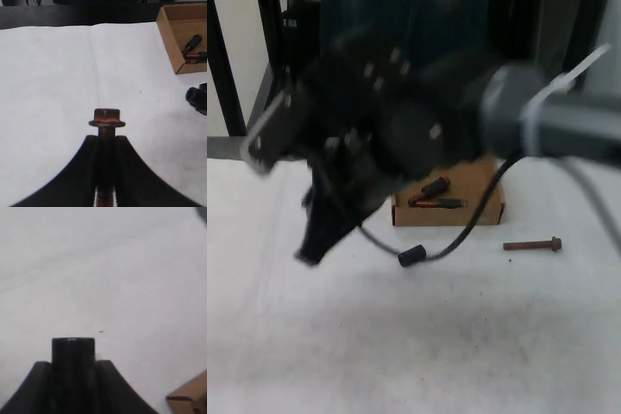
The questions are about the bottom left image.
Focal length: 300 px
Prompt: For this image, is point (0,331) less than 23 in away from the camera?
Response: Yes

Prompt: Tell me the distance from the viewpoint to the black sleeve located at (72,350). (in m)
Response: 0.109 m

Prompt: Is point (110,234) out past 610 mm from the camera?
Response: No

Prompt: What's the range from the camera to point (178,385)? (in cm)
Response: 36.4 cm

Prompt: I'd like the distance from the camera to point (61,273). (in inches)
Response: 13.6 in

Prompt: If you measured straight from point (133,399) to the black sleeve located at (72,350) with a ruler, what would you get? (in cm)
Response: 3.0 cm

